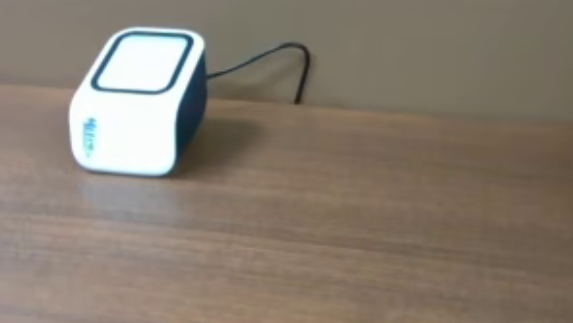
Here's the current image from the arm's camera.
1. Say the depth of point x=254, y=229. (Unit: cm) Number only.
44.5
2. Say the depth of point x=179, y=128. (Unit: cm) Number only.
50.2
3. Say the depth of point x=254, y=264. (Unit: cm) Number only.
41.0
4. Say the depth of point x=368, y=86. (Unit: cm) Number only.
61.5
